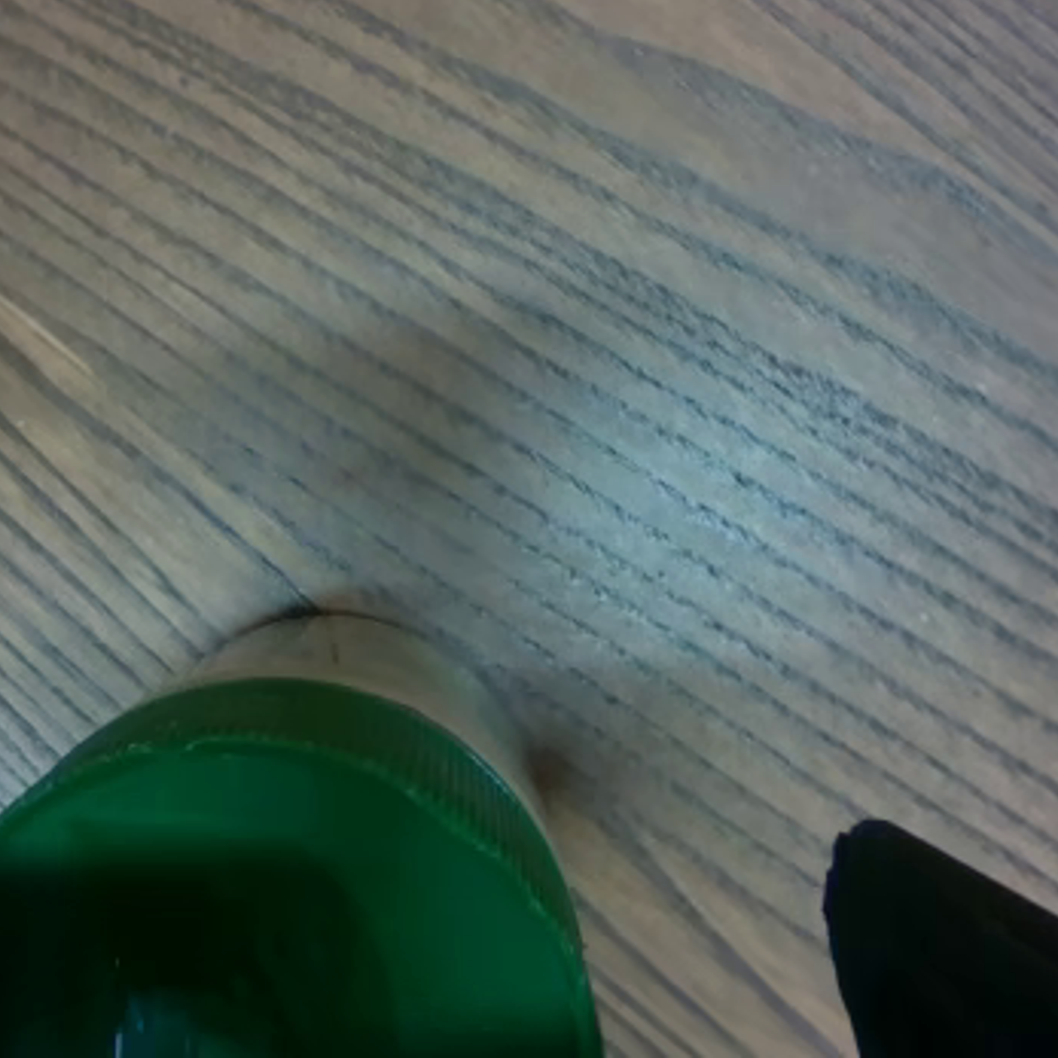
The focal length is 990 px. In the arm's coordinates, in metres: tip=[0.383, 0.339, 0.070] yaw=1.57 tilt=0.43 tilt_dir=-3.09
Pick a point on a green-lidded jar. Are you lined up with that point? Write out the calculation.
Green-lidded jar: pixel (260, 888)
Spot straight below the gripper: (389, 868)
Error right in the picture ≈ -0.011 m
Error up in the picture ≈ 0.003 m
Picture right, in the arm's axes = (cos(yaw), sin(yaw)) = (cos(1.57), sin(1.57)) = (0.001, 1.000)
Picture up, in the arm's axes = (-sin(yaw), cos(yaw)) = (-1.000, 0.001)
Move = error right × picture right + error up × picture up = -0.011 × (0.001, 1.000) + 0.003 × (-1.000, 0.001) = (-0.003, -0.011) m
New position = tip + move = (0.383, 0.339) + (-0.003, -0.011) = (0.380, 0.328) m
Length of the move = √((-0.003)² + (-0.011)²) = 0.011 m
Lined up (within 0.02 m)? 0.011 < 0.02, so yes
